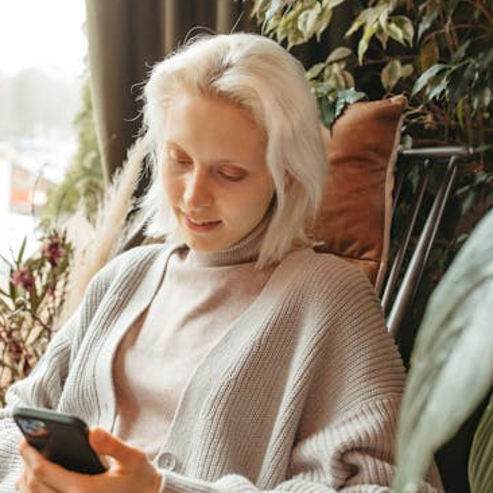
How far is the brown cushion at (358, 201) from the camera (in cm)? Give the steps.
Endpoints: (396, 96), (372, 285)
Real span ≈ 32.8 cm
Apparent span = √((396 − 372)² + (285 − 96)²) = 191 px
Focal length ≈ 1000 px
Distance = focal length × real span ÷ apparent span = 1000 × 32.8 ÷ 191 = 171.7 cm
